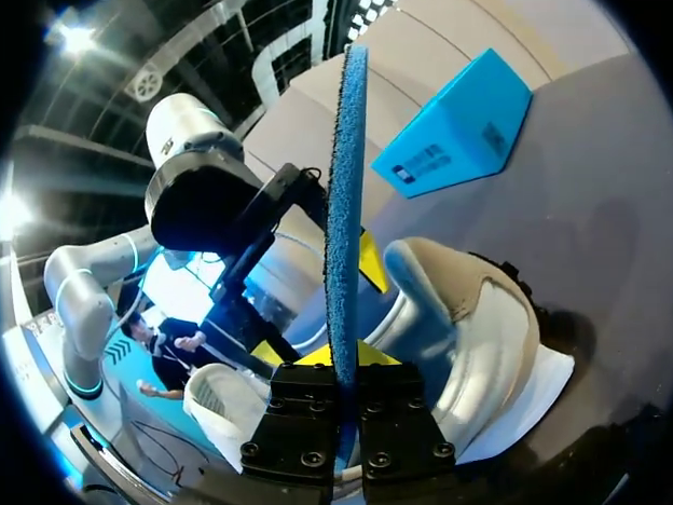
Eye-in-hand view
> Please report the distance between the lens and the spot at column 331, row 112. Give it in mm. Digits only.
1561
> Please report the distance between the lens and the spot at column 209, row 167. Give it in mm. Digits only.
117
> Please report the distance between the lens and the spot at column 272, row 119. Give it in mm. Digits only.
1612
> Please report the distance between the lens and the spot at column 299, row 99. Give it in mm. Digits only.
1541
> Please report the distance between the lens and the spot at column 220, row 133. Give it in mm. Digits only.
177
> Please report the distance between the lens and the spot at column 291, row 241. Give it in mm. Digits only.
1830
